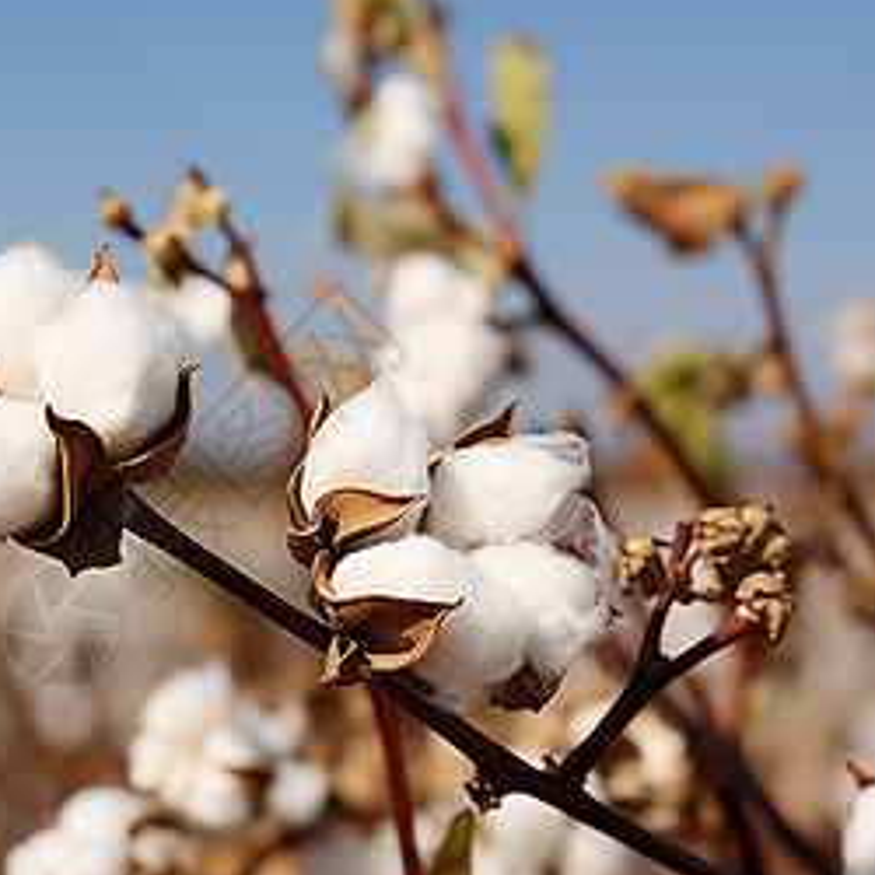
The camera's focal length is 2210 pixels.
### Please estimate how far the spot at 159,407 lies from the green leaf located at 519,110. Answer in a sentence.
The green leaf located at 519,110 lies at a distance from the spot at 159,407 of about 28.7 centimeters.

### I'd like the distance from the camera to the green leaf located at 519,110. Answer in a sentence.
From the viewpoint of this photo, the green leaf located at 519,110 is 53.5 centimeters away.

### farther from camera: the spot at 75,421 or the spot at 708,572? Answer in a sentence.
Out of the spot at 75,421 and the spot at 708,572, the one further from the camera is the spot at 708,572.

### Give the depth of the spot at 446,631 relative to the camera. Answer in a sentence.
The z-distance from the camera to the spot at 446,631 is 27.2 centimeters.

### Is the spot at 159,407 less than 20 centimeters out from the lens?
no

